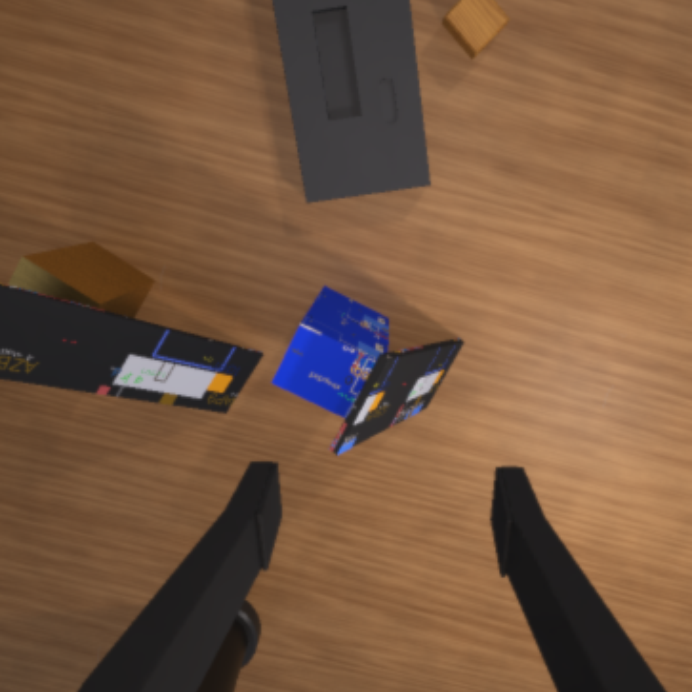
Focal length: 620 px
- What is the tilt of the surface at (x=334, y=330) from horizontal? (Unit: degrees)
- 89 degrees.
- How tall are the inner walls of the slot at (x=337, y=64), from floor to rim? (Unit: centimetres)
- 0.8 cm.
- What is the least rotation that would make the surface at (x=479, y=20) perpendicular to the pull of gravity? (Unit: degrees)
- 0 degrees.
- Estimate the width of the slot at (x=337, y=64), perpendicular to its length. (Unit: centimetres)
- 2.5 cm.
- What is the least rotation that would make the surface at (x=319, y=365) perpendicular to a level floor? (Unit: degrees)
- 90 degrees.
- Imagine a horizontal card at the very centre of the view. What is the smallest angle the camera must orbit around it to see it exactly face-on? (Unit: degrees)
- 15 degrees.
